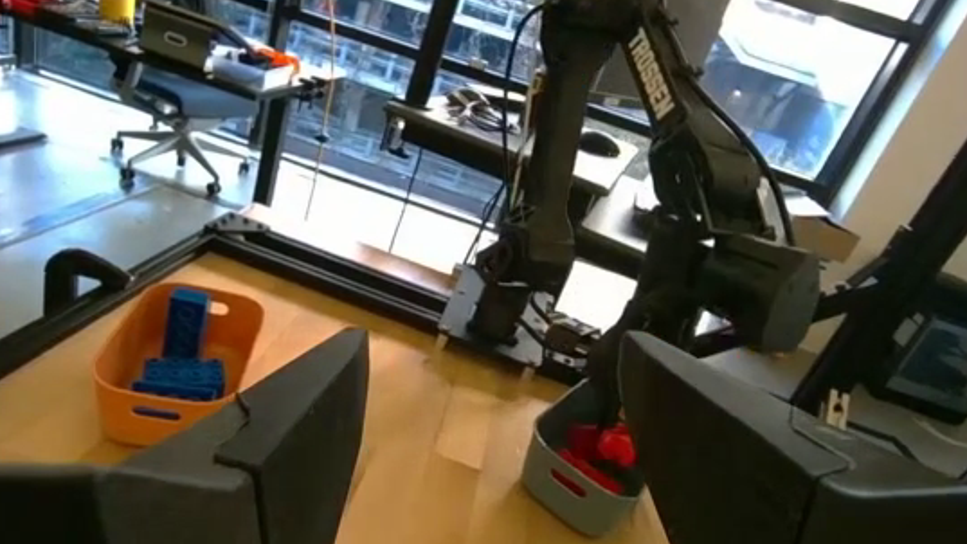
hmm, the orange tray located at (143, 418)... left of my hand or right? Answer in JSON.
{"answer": "left"}
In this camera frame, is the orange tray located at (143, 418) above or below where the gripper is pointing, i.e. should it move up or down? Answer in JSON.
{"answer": "down"}
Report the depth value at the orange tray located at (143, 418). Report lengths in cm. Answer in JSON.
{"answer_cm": 41.8}
